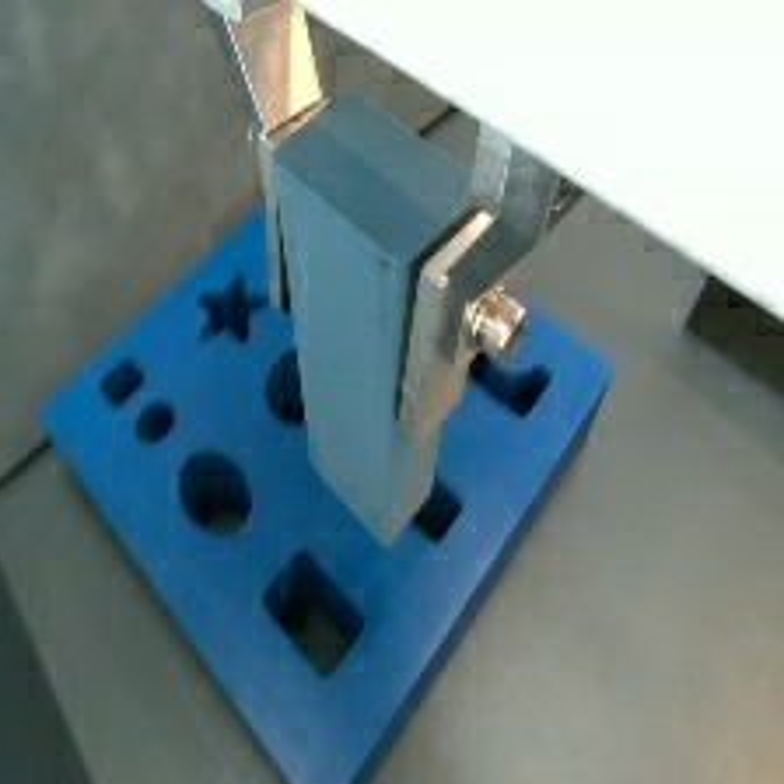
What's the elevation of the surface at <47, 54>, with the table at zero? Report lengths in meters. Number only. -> 0.120
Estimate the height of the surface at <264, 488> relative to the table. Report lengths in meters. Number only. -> 0.048
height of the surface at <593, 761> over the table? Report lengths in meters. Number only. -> 0.000
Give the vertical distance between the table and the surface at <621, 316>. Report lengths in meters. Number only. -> 0.000
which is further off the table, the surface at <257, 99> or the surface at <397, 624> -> surface at <257, 99>
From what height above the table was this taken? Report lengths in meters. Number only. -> 0.276
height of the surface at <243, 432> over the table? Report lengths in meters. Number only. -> 0.049
